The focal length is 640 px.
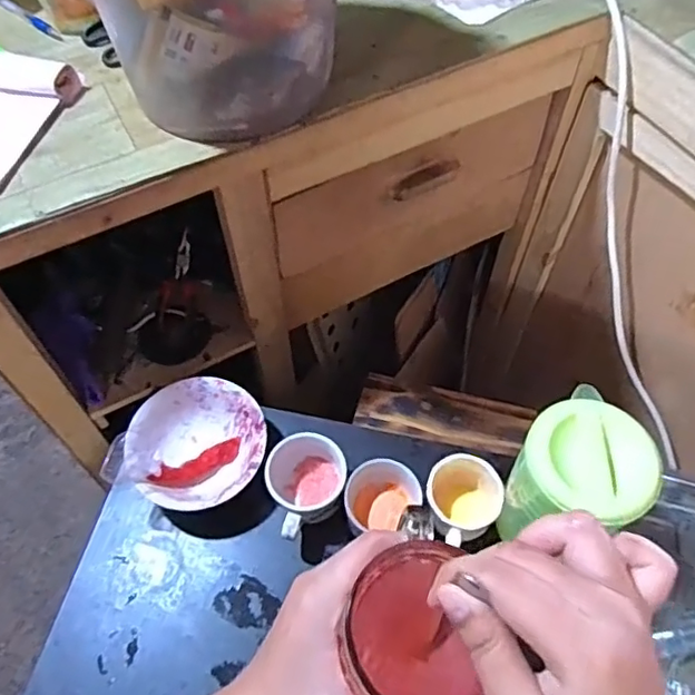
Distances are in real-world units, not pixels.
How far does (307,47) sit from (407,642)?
1.612 feet

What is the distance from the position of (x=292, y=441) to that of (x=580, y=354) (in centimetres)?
59.0

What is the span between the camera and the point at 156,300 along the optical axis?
0.864m

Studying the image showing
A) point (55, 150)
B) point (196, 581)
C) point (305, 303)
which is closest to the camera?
point (55, 150)

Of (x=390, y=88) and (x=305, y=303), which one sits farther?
(x=305, y=303)

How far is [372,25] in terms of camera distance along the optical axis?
724mm

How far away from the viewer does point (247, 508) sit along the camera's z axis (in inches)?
28.77

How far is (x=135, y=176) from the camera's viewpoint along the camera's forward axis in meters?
0.594

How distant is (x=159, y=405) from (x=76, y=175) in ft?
0.906

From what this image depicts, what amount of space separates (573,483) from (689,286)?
41.1 centimetres

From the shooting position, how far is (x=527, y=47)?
0.697 metres

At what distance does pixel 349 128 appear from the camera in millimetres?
656

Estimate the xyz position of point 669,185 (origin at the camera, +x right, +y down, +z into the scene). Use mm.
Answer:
(388, -196, 776)

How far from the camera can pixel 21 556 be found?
1345 mm

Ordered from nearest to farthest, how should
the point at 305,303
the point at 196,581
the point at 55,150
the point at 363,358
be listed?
the point at 55,150
the point at 196,581
the point at 305,303
the point at 363,358

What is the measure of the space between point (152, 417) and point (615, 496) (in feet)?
1.609

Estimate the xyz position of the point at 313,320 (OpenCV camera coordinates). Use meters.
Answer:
(-0.054, -0.043, 0.990)

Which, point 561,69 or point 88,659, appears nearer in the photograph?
point 88,659

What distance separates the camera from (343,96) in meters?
0.641

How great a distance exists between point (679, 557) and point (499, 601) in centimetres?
55.7

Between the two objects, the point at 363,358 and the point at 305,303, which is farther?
the point at 363,358

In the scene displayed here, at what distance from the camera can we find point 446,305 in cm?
106.8

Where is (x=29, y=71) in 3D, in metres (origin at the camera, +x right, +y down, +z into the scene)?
(-0.351, -0.304, 0.683)
